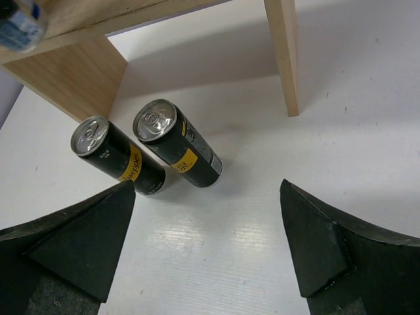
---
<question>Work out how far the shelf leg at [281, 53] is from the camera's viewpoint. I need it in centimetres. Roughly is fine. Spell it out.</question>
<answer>Twenty-nine centimetres.</answer>
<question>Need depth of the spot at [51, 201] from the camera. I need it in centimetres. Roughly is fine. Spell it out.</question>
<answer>Forty-nine centimetres.</answer>
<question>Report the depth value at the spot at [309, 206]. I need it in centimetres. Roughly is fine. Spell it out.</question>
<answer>Ten centimetres.</answer>
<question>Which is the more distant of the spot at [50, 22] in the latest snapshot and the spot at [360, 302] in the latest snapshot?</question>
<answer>The spot at [50, 22] in the latest snapshot.</answer>
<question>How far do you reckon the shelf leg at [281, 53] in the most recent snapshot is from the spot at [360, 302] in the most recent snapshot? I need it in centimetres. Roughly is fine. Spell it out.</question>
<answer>Twenty-seven centimetres.</answer>
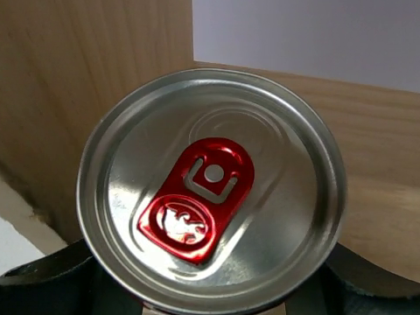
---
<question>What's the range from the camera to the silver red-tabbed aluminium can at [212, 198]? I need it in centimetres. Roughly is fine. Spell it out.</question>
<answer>Eight centimetres.</answer>
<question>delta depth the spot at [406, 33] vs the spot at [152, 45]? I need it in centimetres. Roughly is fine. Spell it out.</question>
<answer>Nineteen centimetres.</answer>
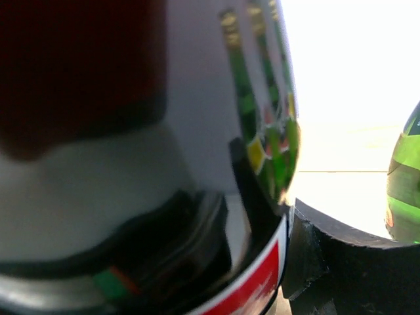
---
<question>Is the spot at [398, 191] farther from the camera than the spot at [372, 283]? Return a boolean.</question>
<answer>True</answer>
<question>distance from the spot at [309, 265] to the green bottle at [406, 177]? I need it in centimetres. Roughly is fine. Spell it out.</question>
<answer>Thirteen centimetres.</answer>
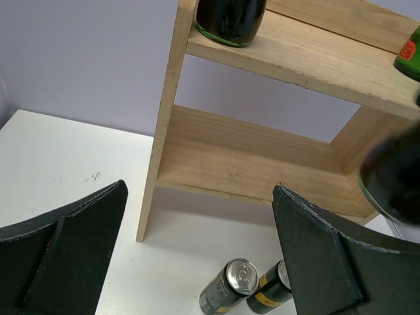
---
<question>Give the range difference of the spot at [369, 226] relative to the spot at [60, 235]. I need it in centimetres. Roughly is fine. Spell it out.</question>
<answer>Sixty-seven centimetres.</answer>
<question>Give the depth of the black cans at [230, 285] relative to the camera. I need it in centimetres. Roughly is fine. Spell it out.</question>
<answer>Thirty-eight centimetres.</answer>
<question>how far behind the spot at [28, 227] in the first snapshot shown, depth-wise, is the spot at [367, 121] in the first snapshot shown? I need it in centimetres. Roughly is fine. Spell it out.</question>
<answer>Twenty-six centimetres.</answer>
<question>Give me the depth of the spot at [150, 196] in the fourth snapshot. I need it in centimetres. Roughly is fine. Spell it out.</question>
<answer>Forty-one centimetres.</answer>
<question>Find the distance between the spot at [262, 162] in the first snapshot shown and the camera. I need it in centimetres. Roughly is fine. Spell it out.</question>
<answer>Thirty-seven centimetres.</answer>
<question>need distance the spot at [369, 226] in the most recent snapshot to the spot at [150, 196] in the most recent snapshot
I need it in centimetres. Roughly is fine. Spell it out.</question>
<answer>Sixty-eight centimetres.</answer>
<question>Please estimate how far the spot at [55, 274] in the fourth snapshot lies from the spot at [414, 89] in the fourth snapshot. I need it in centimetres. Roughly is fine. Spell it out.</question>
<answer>Forty-two centimetres.</answer>
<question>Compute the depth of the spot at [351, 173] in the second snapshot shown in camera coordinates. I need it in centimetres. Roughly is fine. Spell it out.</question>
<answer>Twenty-three centimetres.</answer>
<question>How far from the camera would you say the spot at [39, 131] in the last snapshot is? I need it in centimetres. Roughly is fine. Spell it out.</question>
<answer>Sixty-four centimetres.</answer>
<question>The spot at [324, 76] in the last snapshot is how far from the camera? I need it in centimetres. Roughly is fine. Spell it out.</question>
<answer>Twenty-seven centimetres.</answer>
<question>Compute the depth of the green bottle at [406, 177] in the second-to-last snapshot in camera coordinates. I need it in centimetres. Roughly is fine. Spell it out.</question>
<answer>Sixteen centimetres.</answer>
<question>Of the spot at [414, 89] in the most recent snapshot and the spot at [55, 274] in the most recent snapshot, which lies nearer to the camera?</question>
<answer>The spot at [55, 274] in the most recent snapshot.</answer>
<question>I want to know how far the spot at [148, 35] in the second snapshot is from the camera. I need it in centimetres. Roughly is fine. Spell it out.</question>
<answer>Seventeen centimetres.</answer>
